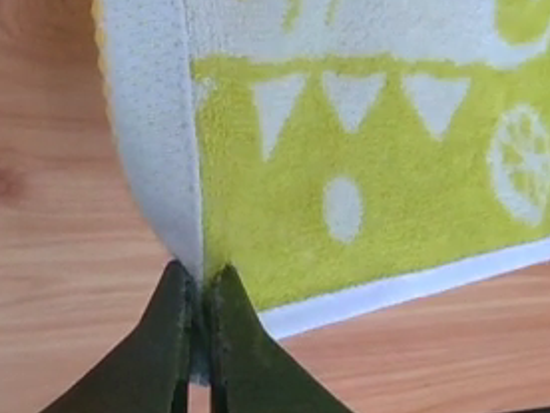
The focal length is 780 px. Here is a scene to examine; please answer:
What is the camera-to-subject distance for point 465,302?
0.277m

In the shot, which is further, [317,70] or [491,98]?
[491,98]

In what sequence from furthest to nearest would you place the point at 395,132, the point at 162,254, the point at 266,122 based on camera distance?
1. the point at 162,254
2. the point at 395,132
3. the point at 266,122

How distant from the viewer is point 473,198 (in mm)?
224

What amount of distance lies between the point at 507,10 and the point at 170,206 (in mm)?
116

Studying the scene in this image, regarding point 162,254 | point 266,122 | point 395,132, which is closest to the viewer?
point 266,122

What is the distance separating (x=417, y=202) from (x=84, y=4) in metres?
0.101

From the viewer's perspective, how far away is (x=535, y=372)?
30.7cm

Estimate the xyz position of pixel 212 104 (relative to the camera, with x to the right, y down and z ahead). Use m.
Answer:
(-0.015, -0.024, 0.179)

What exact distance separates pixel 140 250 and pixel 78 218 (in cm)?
2.2

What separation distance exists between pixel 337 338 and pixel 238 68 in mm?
120

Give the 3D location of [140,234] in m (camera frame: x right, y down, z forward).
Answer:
(-0.040, 0.008, 0.227)

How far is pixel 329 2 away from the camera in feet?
0.626

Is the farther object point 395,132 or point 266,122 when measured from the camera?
point 395,132

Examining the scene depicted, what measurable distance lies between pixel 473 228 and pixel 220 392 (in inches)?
6.05

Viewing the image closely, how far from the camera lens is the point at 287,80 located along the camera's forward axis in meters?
0.190

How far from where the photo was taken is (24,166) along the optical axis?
0.675 feet

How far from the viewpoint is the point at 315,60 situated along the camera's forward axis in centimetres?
19.3

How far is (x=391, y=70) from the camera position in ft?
0.665

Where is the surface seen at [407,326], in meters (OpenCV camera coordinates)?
(0.045, 0.041, 0.276)

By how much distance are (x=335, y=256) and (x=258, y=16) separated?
61mm

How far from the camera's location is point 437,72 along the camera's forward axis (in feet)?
0.685
